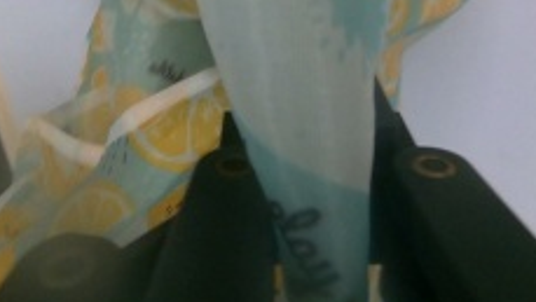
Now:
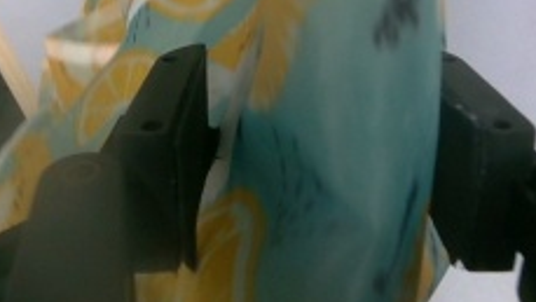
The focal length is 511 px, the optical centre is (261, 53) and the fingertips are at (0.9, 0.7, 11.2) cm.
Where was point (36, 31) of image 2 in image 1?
[29, 68]
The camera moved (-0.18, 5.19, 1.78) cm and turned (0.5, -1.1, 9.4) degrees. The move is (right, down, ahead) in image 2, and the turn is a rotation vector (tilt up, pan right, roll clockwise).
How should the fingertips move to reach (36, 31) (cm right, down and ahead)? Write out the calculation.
In image 1: (29, 68)
Lens distortion: small
With the camera's turn undone = (29, 68) rotated by (-0.5, 1.1, -9.4) degrees = (46, 109)
Disparity in y = 109 − 31 = 78 px
Pixels from centre = 109 − 53 = 56 px
Depth = (focal length × move down − pixels from centre × move ahead) ÷ disparity = (511 × 5.19 − 56 × 1.78) ÷ 78 = (2652.09 − 99.68) ÷ 78 = 2552.41 ÷ 78 = 32.7 cm
Right of the camera = (x − centre x) × depth ÷ focal length = (36 − 261) × 32.7 ÷ 511 = -14.4 cm
Down from the camera = (y − centre y) × depth ÷ focal length = (31 − 53) × 32.7 ÷ 511 = -1.4 cm
From the fingertips = (right, down, depth) − fingertips = (-14.4, -1.4, 32.7) − (0.9, 0.7, 11.2) = (-15.3, -2.1, 21.5) cm
Would closing now pinch that exact spot? no
